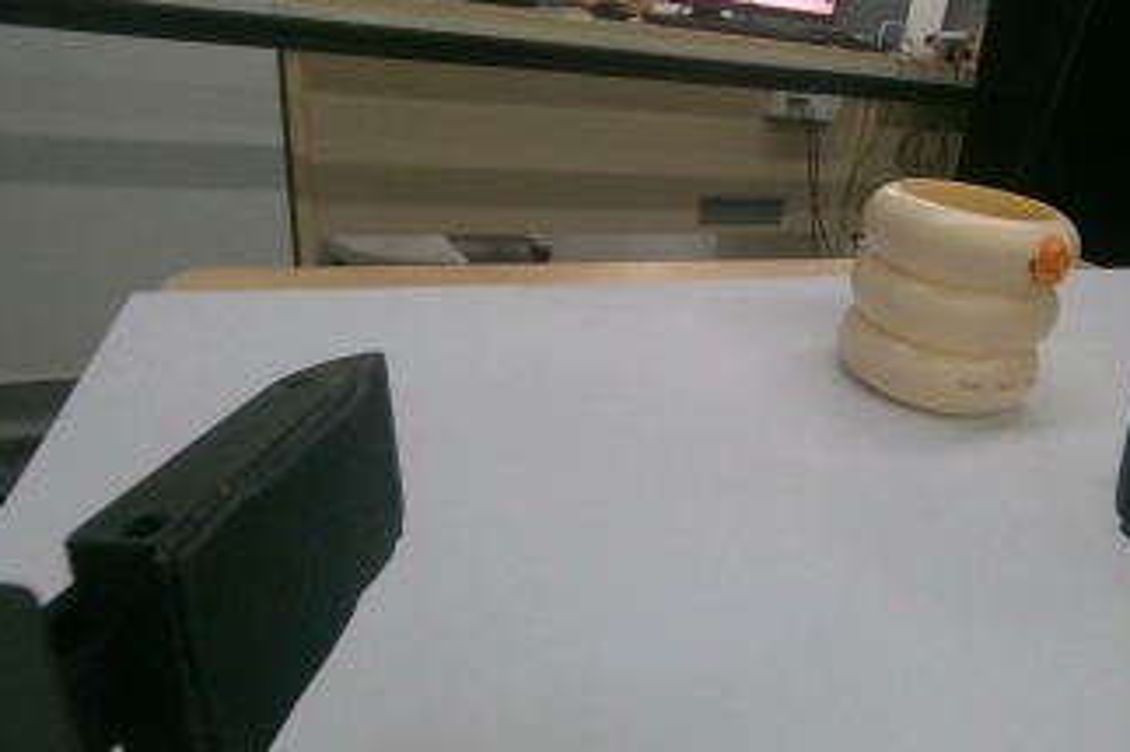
Q1. Grasp planning: width of the cup located at (956, 295)?
(1) 97 millimeters
(2) 178 millimeters
A1. (1)

